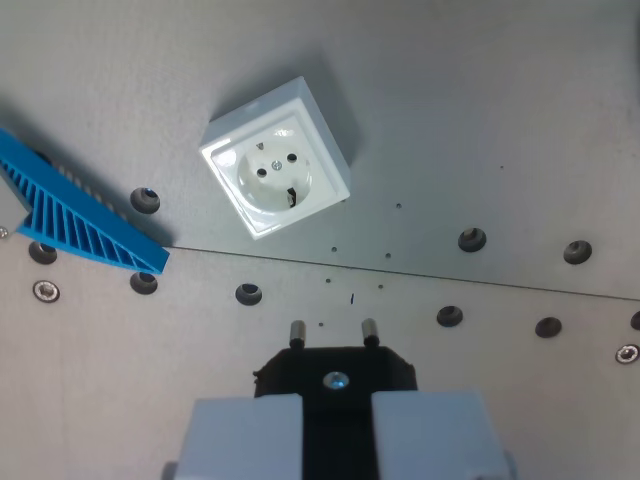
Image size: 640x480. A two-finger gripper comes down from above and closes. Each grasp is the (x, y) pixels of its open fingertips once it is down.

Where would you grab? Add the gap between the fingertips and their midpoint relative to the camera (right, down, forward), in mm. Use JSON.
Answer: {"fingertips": [[213, 186], [343, 121]], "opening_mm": 80, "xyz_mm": [-23, -51, 347]}

